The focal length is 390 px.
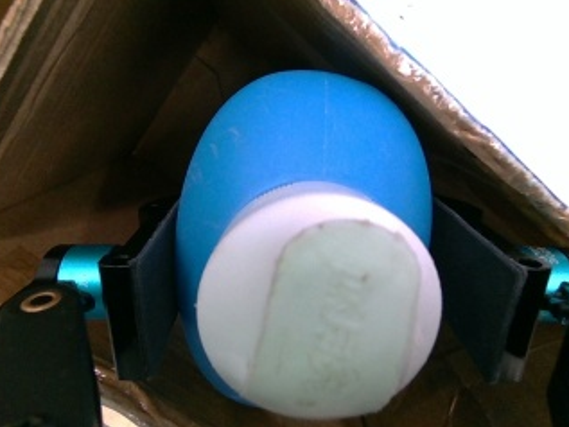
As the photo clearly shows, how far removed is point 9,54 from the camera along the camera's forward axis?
0.069 m

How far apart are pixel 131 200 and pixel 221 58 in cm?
9.8

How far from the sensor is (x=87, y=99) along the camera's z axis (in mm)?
118

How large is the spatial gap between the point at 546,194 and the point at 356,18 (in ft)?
0.161

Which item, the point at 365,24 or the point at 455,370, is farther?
the point at 455,370

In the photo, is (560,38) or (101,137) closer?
(101,137)

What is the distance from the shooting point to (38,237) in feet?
0.377

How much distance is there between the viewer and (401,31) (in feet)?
0.728

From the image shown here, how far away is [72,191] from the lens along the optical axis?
15.0 centimetres

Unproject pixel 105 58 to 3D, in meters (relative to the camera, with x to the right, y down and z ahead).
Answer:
(-0.053, -0.045, 0.112)

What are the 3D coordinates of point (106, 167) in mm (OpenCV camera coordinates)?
(-89, -23, 192)

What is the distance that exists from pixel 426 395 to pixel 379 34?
124 mm

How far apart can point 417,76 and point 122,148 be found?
0.571 ft

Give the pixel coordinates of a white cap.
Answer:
(313, 268)

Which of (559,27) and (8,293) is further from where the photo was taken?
(559,27)

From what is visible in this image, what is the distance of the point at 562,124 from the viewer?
0.237m

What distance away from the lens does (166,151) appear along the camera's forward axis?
23.6 centimetres

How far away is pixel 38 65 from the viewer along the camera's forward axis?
0.080m
